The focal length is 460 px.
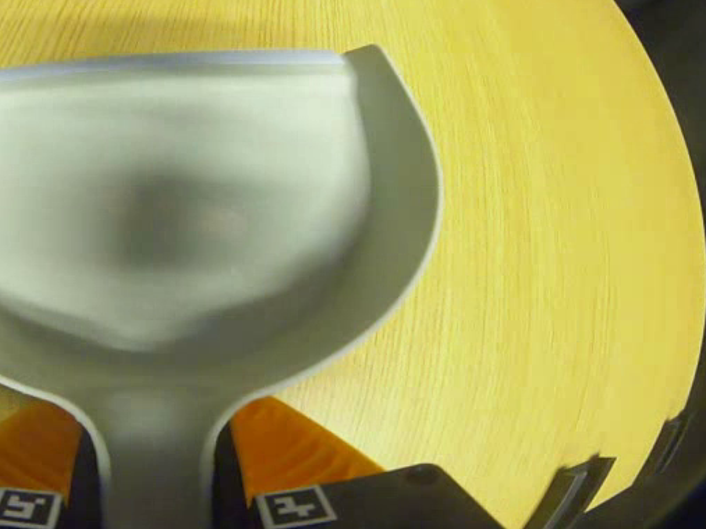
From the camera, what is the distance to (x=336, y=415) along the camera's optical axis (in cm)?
17.0

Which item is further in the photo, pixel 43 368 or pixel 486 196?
pixel 486 196

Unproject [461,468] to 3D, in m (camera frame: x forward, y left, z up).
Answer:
(0.186, -0.062, -0.106)

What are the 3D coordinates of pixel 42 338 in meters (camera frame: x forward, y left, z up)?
(0.127, 0.104, -0.035)

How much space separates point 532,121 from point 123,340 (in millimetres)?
249

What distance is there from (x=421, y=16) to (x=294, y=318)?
21.0 cm

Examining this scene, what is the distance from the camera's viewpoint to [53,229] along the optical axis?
5.33 inches

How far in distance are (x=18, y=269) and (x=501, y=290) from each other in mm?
209

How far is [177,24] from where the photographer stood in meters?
0.173

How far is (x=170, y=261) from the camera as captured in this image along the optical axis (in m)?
0.152

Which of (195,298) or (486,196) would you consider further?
(486,196)

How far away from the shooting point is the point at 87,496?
0.244 ft

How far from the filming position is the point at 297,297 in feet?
0.540

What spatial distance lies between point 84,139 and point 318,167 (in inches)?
3.70

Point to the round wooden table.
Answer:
(557,231)

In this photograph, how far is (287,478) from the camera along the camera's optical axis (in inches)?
3.77

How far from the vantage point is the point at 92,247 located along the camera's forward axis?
141 millimetres
